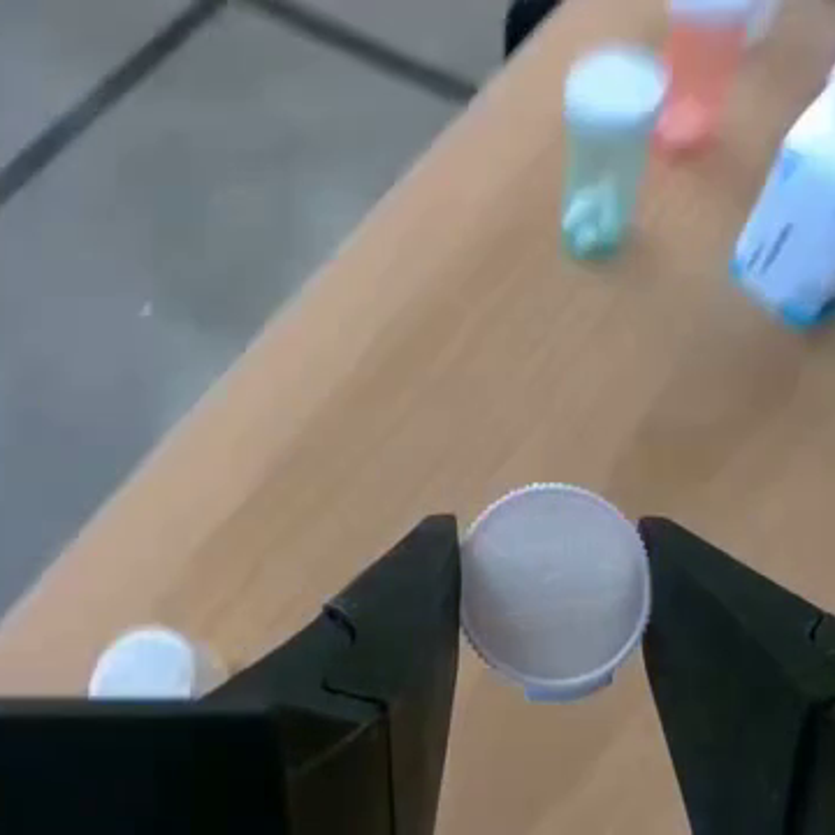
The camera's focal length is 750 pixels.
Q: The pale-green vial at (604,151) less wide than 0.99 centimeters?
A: no
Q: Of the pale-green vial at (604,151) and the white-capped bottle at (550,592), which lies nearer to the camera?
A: white-capped bottle
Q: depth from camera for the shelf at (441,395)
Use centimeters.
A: 23.1
